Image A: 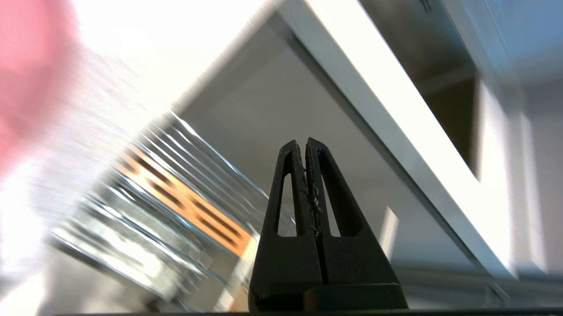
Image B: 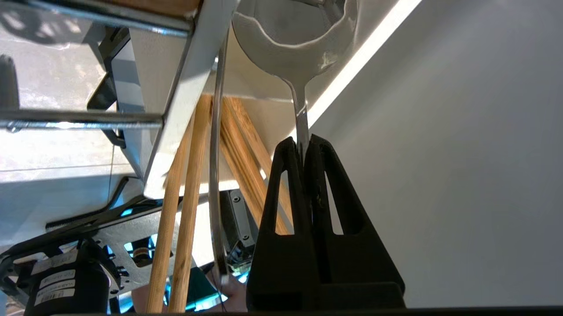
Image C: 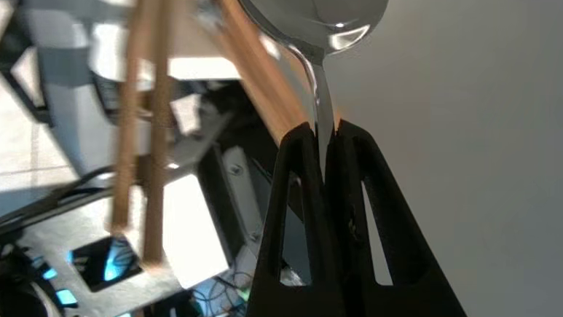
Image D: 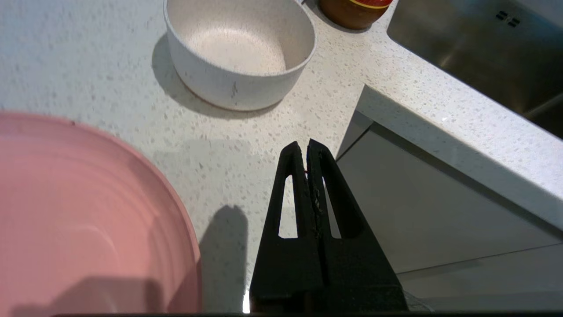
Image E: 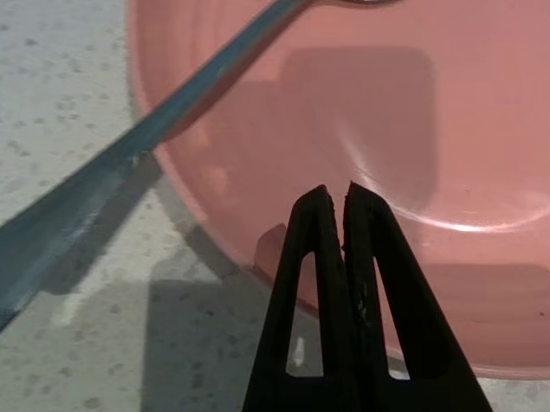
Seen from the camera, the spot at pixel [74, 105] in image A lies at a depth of 16.7 cm.
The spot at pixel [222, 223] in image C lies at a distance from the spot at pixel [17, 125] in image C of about 77.0 cm.
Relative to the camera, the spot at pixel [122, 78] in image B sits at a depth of 51.5 cm.
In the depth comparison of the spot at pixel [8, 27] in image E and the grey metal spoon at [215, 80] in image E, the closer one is the grey metal spoon at [215, 80] in image E.
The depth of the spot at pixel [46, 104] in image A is 16.0 cm.
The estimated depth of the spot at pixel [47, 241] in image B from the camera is 37.9 cm.
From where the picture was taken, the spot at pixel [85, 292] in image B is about 36.8 cm away.
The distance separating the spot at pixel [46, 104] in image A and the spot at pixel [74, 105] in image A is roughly 1.3 cm.
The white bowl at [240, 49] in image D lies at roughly 25.8 cm from the camera.
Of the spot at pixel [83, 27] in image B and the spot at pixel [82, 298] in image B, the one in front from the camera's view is the spot at pixel [82, 298] in image B.
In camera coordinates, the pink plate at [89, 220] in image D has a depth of 17.0 cm.
